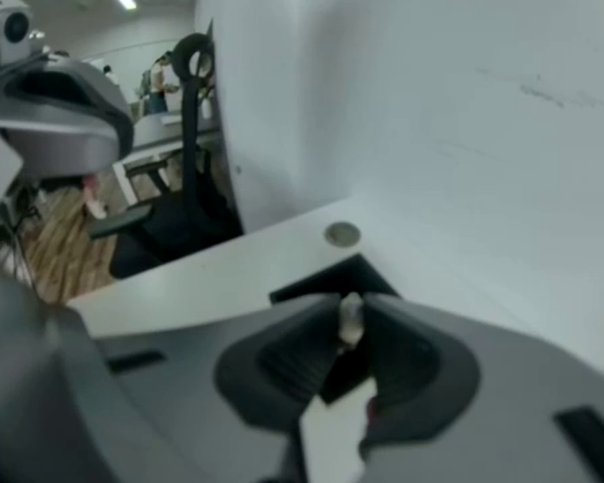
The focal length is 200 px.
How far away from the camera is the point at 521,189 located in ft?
0.458

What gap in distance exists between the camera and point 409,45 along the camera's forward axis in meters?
0.170

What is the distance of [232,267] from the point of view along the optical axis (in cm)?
31.9

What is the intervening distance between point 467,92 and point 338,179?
343 mm

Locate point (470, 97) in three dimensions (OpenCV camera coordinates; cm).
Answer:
(19.1, -16.3, 14.4)

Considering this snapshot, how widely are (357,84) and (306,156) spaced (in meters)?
0.295

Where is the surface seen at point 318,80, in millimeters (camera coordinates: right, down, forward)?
(21, -368, 377)

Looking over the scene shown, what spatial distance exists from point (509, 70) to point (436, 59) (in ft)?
0.316

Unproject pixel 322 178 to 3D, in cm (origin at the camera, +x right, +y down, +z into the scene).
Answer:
(5.2, -17.1, 53.3)

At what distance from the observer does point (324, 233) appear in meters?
0.361

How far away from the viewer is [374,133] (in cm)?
30.8

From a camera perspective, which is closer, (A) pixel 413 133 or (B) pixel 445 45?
(B) pixel 445 45

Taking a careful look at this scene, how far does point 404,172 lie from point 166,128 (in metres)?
1.428

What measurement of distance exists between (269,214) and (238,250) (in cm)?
40.1

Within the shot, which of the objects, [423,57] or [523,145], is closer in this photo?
[523,145]

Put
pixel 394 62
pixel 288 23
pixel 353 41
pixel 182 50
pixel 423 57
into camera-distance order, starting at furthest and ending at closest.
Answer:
pixel 182 50 > pixel 288 23 > pixel 353 41 > pixel 394 62 > pixel 423 57

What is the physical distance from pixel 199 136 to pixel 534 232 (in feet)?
4.261

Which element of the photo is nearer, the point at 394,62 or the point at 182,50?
the point at 394,62

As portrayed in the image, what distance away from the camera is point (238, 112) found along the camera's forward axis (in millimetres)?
461

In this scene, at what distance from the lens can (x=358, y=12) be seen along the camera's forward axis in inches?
7.94

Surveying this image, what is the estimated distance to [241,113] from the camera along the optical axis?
466 mm

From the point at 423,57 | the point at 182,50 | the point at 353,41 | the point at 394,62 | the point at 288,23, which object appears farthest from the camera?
the point at 182,50

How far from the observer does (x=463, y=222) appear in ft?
0.748
